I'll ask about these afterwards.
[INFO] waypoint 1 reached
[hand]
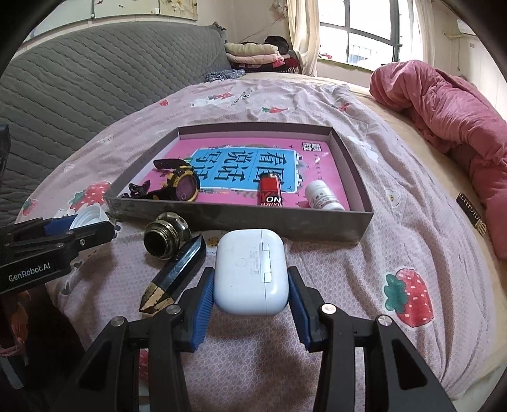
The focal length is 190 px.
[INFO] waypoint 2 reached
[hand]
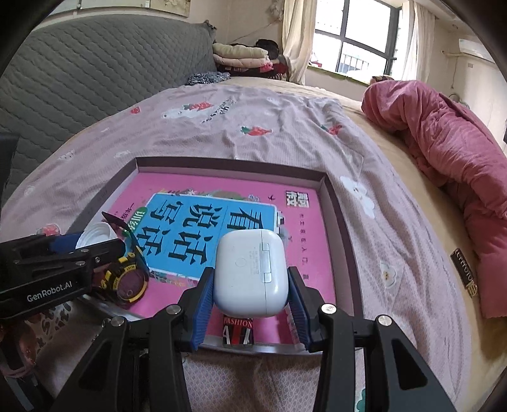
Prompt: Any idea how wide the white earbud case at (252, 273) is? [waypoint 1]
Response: roughly 0.041m

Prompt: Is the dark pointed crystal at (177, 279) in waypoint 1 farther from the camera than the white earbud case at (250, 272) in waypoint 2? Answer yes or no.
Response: yes

